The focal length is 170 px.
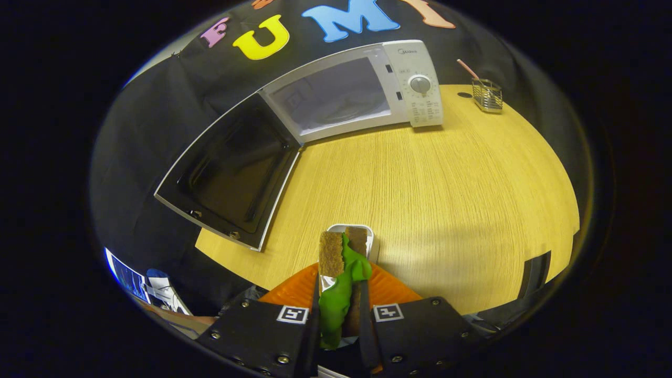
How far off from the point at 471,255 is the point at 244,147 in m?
0.442

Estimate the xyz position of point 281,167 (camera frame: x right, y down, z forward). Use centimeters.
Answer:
(-14.6, -7.9, 40.0)

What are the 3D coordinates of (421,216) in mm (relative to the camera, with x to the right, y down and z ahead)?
(122, 35, 236)

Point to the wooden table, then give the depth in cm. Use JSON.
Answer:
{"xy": [446, 194], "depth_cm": 23.6}

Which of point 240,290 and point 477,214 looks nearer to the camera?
point 477,214

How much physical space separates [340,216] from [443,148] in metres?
0.254

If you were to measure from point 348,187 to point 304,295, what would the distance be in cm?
26.1

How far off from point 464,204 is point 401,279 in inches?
6.15

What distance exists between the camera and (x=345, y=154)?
15.53 inches

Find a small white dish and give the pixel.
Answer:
[370, 236]

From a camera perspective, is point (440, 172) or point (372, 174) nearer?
point (440, 172)

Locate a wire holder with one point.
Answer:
(487, 94)

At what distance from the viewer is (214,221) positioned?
22.4 cm

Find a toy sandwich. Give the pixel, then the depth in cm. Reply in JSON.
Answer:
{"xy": [341, 273], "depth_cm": 10.0}

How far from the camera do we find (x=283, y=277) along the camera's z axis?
266mm

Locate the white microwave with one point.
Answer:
[367, 89]

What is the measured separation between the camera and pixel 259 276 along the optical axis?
286 mm

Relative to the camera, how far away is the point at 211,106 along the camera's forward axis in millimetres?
714

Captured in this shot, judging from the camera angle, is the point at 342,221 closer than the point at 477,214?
No

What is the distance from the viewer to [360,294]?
8.4 cm

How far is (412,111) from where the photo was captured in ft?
0.960

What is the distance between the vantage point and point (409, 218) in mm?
242
